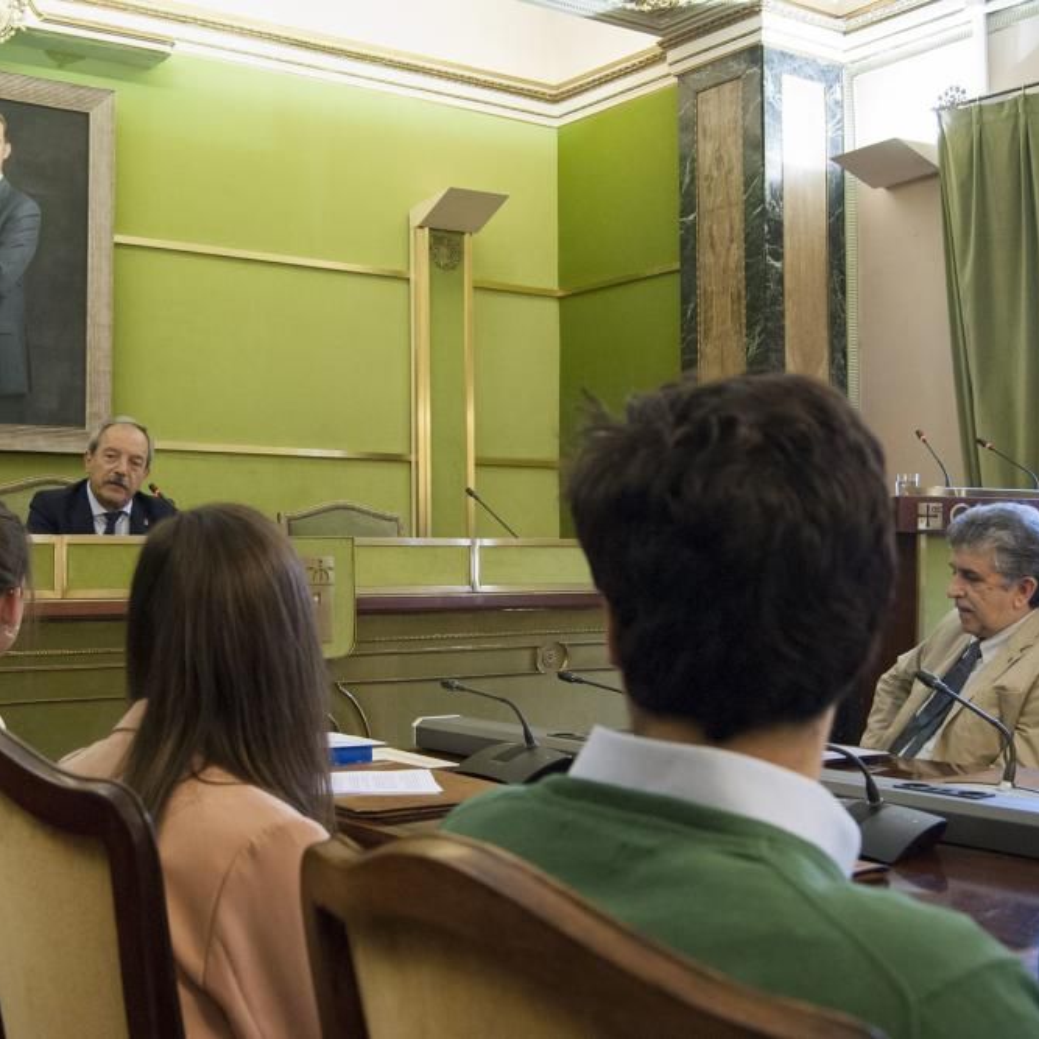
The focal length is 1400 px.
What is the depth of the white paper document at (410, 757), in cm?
240.2
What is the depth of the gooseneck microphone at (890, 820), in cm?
171.2
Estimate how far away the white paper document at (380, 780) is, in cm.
206.5
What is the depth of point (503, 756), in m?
2.223
